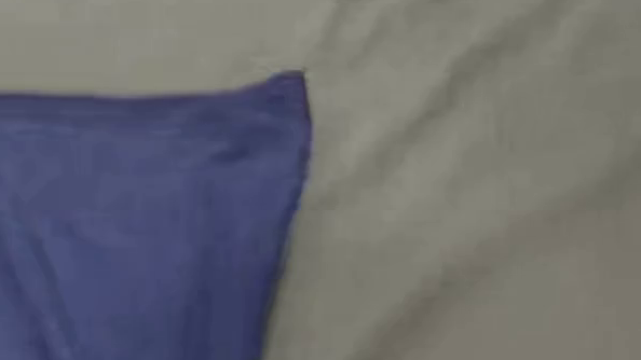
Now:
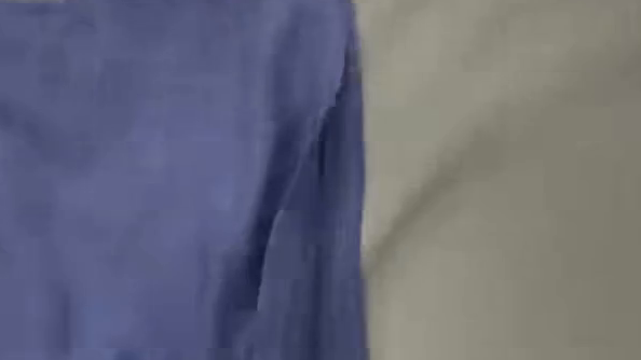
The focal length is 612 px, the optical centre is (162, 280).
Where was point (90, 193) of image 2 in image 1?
[92, 310]
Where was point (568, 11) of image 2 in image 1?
[515, 161]
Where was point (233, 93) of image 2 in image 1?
[228, 223]
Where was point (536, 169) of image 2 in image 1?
[493, 303]
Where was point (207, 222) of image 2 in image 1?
[211, 345]
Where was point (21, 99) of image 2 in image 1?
[14, 208]
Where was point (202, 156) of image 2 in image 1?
[202, 282]
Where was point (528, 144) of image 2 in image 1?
[485, 281]
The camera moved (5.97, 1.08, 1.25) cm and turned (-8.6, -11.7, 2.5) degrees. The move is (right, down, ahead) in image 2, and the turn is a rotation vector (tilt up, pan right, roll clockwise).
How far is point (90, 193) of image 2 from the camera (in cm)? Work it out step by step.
Match in image 1: (92, 310)
Lens distortion: small
Without the rotation = (92, 310) rotated by (8.6, 11.7, -2.5) degrees = (217, 218)
Disparity in x = 217 - 90 = 127 px
Pixels from centre = 217 - 162 = 55 px
Depth = (focal length * move right - pixels from centre * move ahead) / disparity = (612 * 5.97 - 55 * 1.25) / 127 = (3653.64 - 68.75) / 127 = 3584.89 / 127 = 28.2 cm
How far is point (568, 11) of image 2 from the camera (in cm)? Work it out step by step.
Match in image 1: (515, 161)
Lens distortion: too large to triangulate
Depth by eye ~ 24.1 cm
